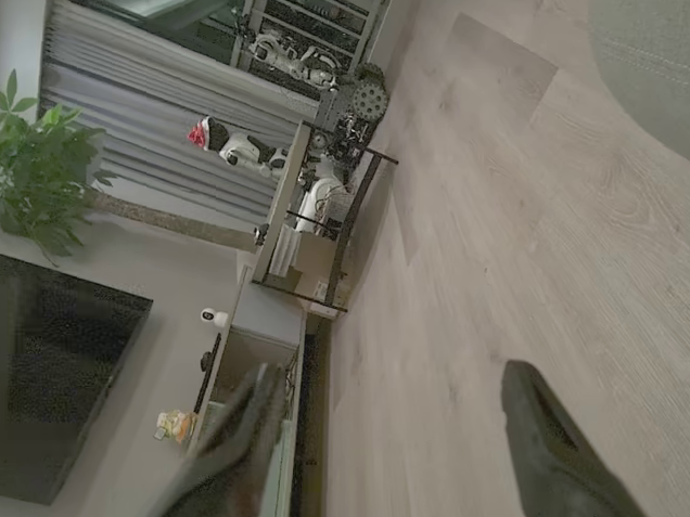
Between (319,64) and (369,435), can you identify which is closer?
(369,435)

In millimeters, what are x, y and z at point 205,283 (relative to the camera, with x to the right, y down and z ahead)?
(-749, 142, 3042)

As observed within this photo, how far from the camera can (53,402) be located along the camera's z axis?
2.09 meters

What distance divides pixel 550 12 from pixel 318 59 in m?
2.07

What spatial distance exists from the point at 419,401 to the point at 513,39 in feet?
3.39

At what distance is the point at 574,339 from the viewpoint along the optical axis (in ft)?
2.73

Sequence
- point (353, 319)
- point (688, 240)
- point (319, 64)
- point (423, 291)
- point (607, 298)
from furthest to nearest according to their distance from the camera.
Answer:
point (319, 64), point (353, 319), point (423, 291), point (607, 298), point (688, 240)

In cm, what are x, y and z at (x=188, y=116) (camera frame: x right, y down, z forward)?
(-100.6, -91.8, 369.9)

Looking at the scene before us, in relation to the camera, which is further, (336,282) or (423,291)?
(336,282)

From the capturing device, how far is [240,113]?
145.83 inches

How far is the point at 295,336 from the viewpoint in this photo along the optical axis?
242.1cm

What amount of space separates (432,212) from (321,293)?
89.7 cm

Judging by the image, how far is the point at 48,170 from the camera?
3.14m

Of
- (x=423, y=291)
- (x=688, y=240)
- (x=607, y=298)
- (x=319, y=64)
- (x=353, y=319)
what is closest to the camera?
(x=688, y=240)

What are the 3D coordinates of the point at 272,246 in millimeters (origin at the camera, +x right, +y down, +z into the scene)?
(-305, -48, 2414)

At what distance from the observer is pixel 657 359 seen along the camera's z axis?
653 millimetres

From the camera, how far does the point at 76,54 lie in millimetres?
3636

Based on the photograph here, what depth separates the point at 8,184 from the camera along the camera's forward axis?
302.6 centimetres

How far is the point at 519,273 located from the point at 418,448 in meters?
0.51

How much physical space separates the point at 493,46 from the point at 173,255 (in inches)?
83.86

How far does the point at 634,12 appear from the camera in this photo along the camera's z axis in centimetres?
32.5

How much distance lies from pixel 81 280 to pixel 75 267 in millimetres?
188

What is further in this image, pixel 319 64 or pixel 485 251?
pixel 319 64
